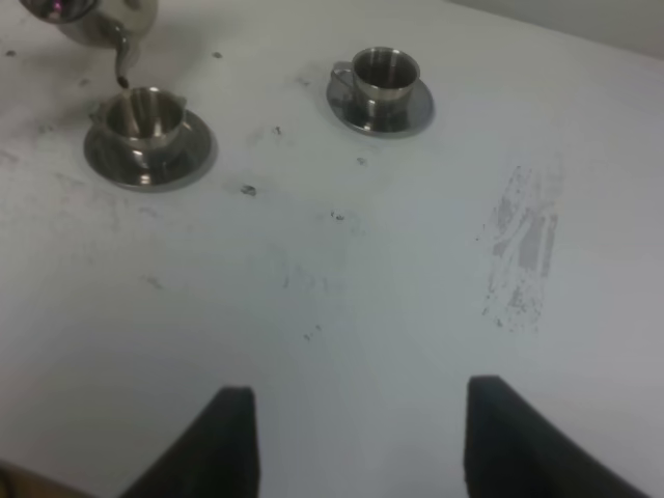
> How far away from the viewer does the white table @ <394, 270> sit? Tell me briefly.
About 45 centimeters from the camera.
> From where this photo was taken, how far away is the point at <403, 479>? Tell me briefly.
Its depth is about 36 centimeters.
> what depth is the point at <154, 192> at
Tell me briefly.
It's about 46 centimeters away.
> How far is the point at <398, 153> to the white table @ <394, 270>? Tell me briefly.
That's roughly 12 centimeters.
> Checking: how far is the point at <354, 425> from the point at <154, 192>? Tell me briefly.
Best guess: 22 centimeters.
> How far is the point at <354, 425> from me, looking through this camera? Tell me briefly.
Maybe 37 centimeters.
